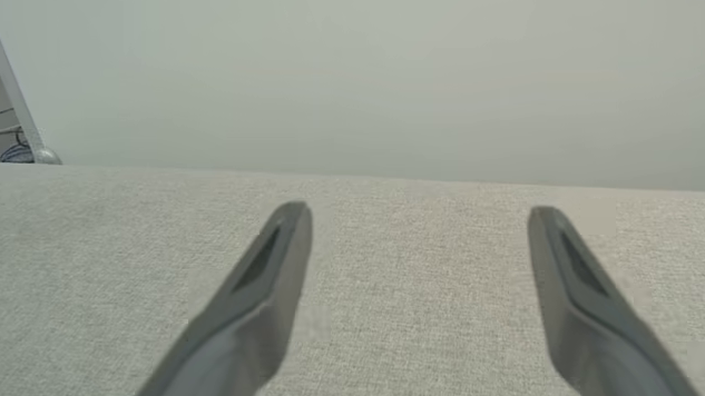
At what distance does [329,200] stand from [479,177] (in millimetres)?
300

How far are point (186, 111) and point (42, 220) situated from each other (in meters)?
0.346

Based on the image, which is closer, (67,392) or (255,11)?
(67,392)

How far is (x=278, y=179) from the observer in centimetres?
47.5

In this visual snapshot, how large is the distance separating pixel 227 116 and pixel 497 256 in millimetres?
492

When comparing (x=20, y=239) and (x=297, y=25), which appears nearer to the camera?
(x=20, y=239)

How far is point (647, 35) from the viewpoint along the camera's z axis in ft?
1.720

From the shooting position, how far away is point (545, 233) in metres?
0.095

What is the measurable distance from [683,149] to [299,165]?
470mm

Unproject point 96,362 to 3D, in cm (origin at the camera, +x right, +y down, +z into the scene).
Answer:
(-13.2, 8.5, 29.8)

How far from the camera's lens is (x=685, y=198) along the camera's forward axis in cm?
39.8

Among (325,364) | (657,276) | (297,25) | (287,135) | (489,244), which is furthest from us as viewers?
(287,135)

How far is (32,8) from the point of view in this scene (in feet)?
2.420

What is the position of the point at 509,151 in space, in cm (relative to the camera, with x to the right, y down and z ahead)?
(18.9, -5.5, 64.0)

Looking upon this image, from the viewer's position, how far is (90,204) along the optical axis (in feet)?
1.495

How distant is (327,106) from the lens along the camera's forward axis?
682 millimetres

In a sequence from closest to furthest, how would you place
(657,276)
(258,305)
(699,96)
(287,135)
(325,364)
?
(258,305) < (325,364) < (657,276) < (699,96) < (287,135)

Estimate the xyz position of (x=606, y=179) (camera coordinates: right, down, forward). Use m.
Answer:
(0.300, -0.021, 0.621)

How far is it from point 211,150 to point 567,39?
48.8 cm

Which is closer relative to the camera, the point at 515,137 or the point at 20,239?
the point at 20,239

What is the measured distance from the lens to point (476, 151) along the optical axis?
0.653m

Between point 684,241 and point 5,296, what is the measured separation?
43.1cm

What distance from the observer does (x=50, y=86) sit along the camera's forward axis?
0.801 m
